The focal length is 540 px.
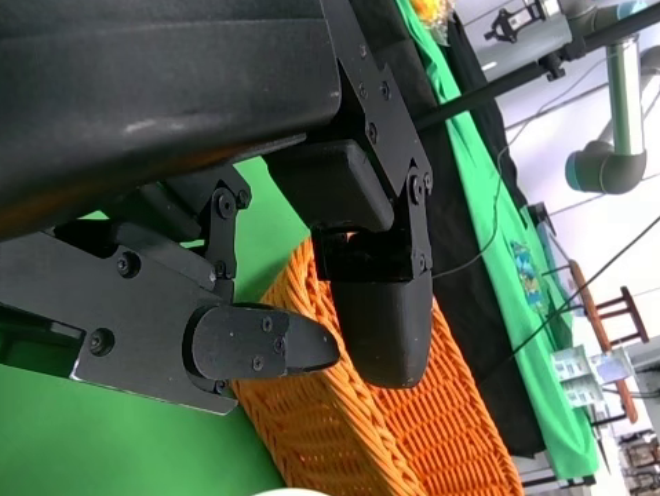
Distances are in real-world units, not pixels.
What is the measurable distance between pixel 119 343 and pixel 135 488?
0.157 meters

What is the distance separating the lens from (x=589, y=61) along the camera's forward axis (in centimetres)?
166.7

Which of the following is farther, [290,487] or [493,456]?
[493,456]

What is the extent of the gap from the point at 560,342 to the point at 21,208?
103.6 cm

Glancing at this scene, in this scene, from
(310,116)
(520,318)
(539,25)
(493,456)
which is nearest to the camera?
(310,116)

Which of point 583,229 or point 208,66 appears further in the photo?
point 583,229

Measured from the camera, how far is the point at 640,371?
133.1 centimetres

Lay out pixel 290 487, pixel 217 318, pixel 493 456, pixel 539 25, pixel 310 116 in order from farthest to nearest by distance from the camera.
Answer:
pixel 539 25, pixel 493 456, pixel 290 487, pixel 217 318, pixel 310 116

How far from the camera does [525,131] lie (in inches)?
71.50

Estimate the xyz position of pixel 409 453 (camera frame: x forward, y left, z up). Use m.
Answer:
(0.424, -0.064, -0.165)

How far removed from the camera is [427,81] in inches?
31.39

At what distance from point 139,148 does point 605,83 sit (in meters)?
1.933

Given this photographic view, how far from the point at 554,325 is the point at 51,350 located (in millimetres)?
1006

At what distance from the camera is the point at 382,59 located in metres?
0.801

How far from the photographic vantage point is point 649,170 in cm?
173.2

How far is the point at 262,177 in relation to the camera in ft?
1.398

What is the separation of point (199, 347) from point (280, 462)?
0.213m

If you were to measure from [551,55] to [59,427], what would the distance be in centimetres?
71.7

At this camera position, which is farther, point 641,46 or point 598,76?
point 598,76

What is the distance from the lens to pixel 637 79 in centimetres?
122.3

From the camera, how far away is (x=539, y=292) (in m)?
0.924

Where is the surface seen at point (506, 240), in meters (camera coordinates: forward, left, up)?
(0.904, -0.298, 0.012)

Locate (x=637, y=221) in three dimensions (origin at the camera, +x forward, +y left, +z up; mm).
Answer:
(1795, -1047, 92)
